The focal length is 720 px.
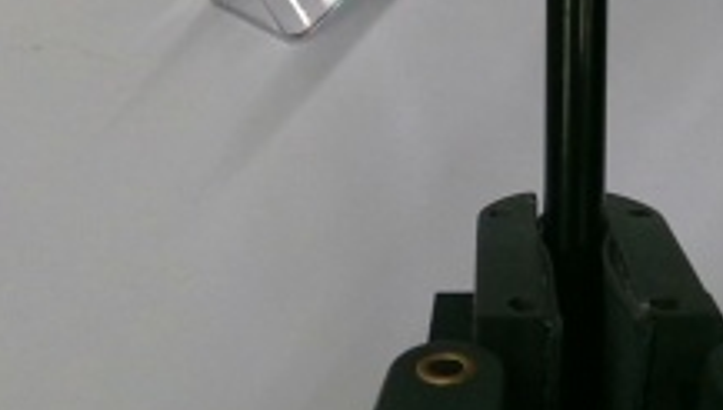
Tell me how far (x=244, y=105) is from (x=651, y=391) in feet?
0.673

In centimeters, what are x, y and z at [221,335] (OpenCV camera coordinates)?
(-3.7, 3.6, 20.7)

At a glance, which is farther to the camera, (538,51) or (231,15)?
(231,15)

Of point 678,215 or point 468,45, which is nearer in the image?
point 678,215

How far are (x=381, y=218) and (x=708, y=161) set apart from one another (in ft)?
0.294

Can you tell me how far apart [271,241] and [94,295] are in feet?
0.190

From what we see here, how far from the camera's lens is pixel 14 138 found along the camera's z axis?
290 mm

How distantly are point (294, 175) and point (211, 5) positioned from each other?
9.9 cm

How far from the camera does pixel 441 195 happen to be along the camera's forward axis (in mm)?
202

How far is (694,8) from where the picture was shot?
0.200 m

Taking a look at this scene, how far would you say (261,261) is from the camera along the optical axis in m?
0.214

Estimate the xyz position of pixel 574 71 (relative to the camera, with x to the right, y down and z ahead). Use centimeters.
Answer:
(2.3, -1.5, 7.7)

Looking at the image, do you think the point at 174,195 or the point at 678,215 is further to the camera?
the point at 174,195

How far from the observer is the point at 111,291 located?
0.758 ft

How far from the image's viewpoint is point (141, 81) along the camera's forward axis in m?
0.280

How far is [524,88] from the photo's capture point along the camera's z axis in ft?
0.687

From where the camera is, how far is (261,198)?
227 mm

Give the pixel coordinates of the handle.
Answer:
(574,65)
